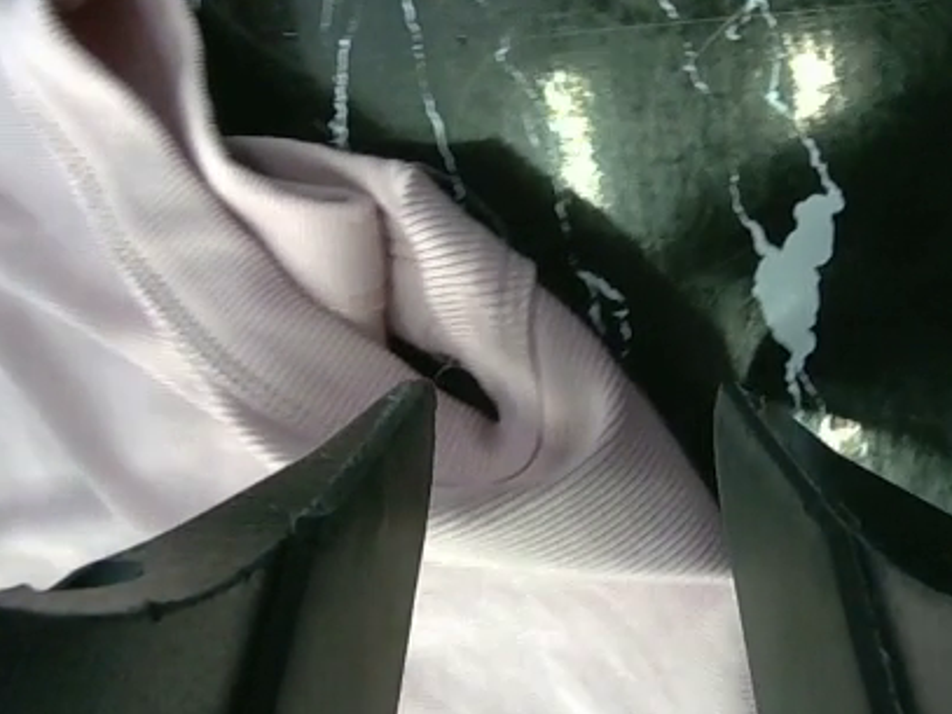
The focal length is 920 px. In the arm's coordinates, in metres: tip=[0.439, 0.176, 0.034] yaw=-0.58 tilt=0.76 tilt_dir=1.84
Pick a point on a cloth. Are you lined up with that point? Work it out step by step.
Cloth: pixel (576, 654)
Where the gripper would land if lowered vertically: (617, 366)
Gap right in the picture ≈ -0.016 m
Gap up in the picture ≈ -0.083 m
Picture right, in the arm's axes = (cos(yaw), sin(yaw)) = (cos(-0.58), sin(-0.58)) = (0.836, -0.548)
Picture up, in the arm's axes = (-sin(yaw), cos(yaw)) = (0.548, 0.836)
Move = gap right × picture right + gap up × picture up = -0.016 × (0.836, -0.548) + (-0.083) × (0.548, 0.836) = (-0.059, -0.061) m
New position = tip + move = (0.439, 0.176) + (-0.059, -0.061) = (0.380, 0.115) m
Distance to move = √((-0.059)² + (-0.061)²) = 0.085 m
Lined up (within 0.02 m)? 0.085 ≥ 0.02, so no
